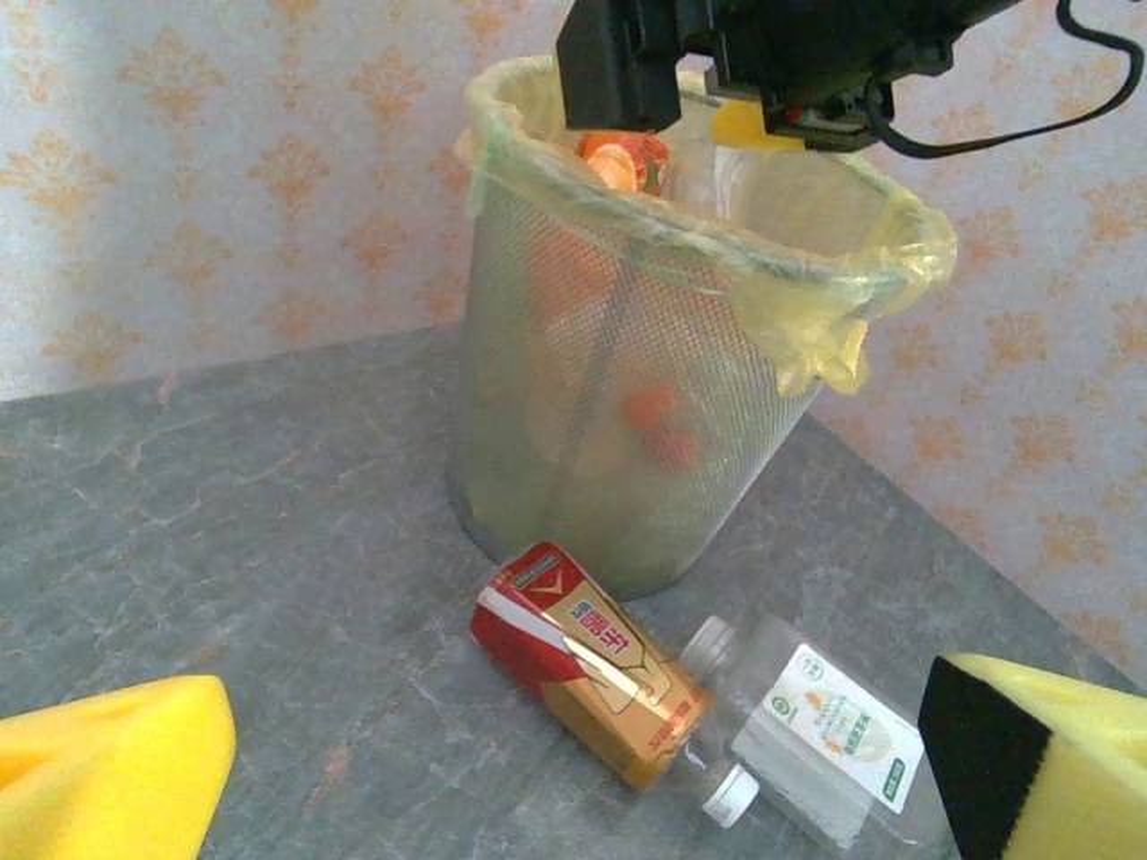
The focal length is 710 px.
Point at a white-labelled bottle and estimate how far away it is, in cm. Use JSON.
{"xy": [834, 753], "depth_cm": 39.0}
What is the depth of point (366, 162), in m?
0.539
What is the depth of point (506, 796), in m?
0.379
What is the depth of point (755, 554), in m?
0.565
